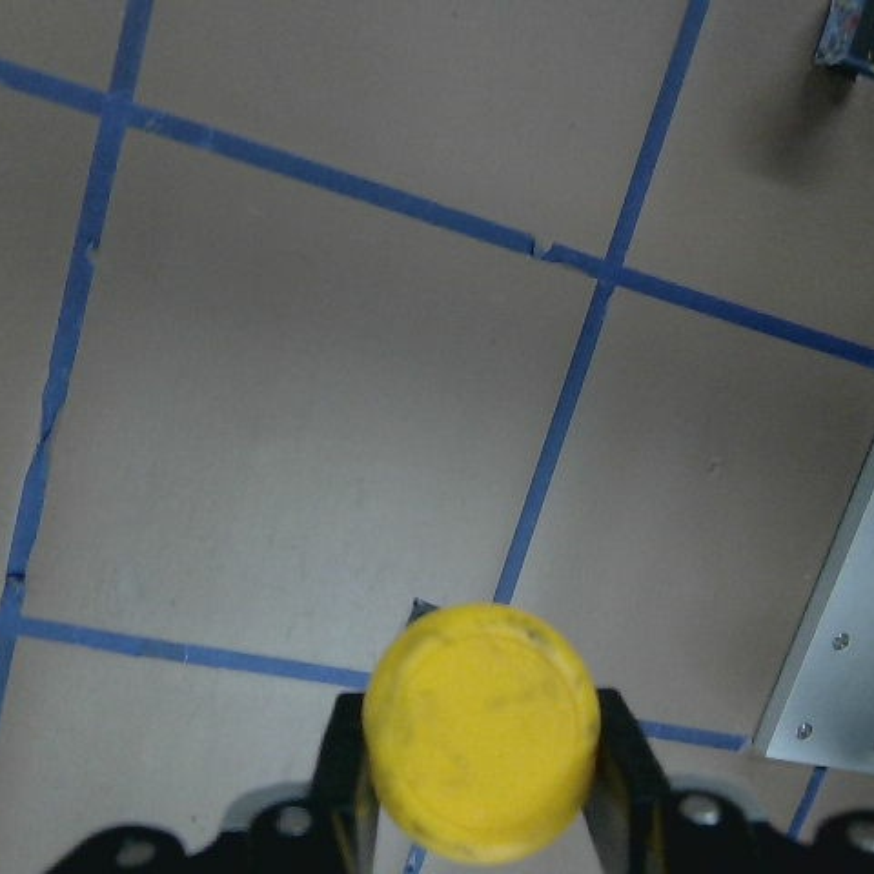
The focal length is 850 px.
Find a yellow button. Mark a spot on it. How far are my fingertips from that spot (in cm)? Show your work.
Where the fingertips would meet: pixel (473, 742), depth ≈ 16.0 cm
Yellow button: pixel (483, 700), depth ≈ 13.7 cm
Ahead = object depth - fingertip depth = 13.7 - 16.0 = -2.3 cm
Right of the fingertips ≈ 0.0 cm
Down from the fingertips ≈ -1.5 cm
Distance = √(ahead² + right² + down²) = √((-2.3)² + 0.0² + (-1.5)²) = 2.7 cm
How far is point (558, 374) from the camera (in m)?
0.432
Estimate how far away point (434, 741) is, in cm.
13.5
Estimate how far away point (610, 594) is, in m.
0.472
